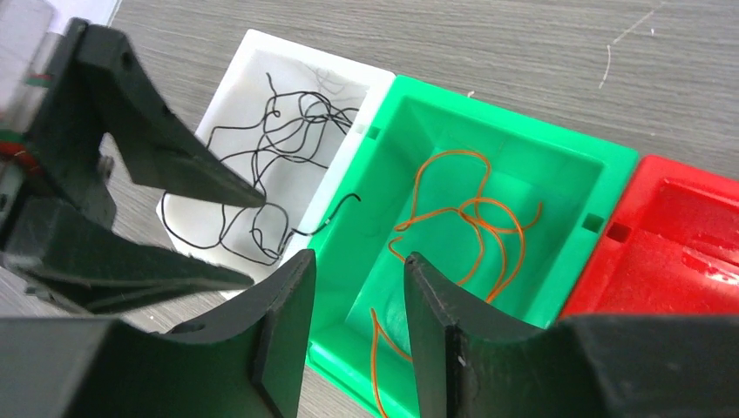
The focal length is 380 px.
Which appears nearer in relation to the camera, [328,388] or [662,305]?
[662,305]

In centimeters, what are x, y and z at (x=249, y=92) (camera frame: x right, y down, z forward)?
(-8.1, -8.5, 26.4)

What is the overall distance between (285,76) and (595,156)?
19.6 cm

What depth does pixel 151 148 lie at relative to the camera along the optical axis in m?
0.19

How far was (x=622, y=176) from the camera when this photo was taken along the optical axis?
0.16 metres

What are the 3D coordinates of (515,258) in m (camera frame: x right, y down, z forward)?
(0.094, 0.028, 0.234)

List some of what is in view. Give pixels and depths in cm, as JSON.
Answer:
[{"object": "red bin", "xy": [688, 236], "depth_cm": 18.8}, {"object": "green bin", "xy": [558, 166], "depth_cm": 18.7}]

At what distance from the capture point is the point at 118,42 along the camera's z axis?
0.15 m

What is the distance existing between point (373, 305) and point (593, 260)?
0.15 meters

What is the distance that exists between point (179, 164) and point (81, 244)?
76mm

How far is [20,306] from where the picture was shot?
43.0 centimetres

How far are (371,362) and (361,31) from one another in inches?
10.23

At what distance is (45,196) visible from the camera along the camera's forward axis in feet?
0.47

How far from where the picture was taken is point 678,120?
0.709 ft

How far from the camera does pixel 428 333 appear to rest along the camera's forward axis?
3.56 inches

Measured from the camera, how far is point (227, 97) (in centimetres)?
25.8

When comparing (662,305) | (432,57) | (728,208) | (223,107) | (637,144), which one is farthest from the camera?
(432,57)

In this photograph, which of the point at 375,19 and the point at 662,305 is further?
the point at 375,19
